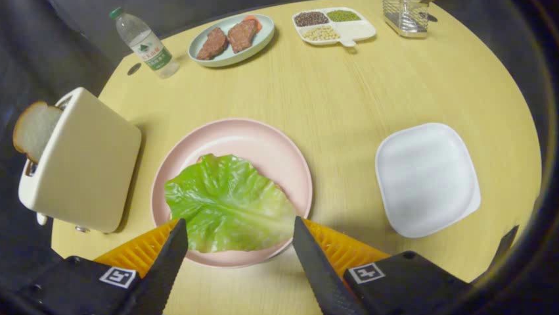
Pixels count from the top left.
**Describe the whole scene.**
A rounded, light wood table holds a pink plate with a green leaf, a cream toaster with bread in it, and an empty white dish. Toward the far side are a plastic bottle, a plate of browned meat-like pieces, a divided dish of small grains or beans, and a metal grater. Two dark gripper fingers with orange inner surfaces reach in from the bottom.

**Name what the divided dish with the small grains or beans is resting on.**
The wooden table.

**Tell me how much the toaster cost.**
I can't tell the toaster's price from the photo.

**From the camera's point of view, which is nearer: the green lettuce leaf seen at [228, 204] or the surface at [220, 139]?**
Pretty sure it's the green lettuce leaf seen at [228, 204].

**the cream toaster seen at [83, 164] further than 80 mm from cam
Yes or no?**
Yes.

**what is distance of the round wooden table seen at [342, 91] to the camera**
It's 310 mm away.

